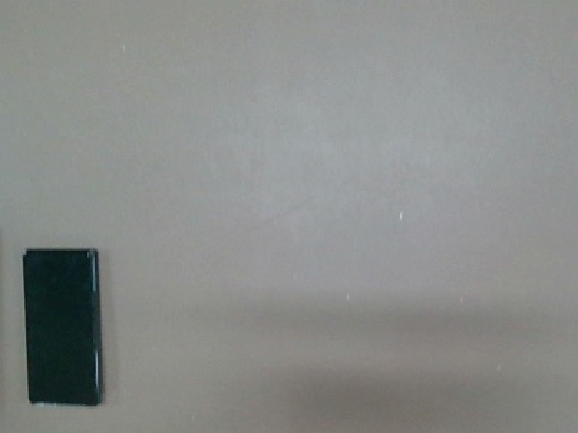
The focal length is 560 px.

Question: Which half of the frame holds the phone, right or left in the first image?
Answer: left

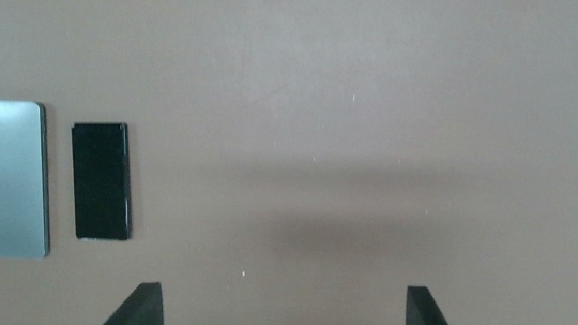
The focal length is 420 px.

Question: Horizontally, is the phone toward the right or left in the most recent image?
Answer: left

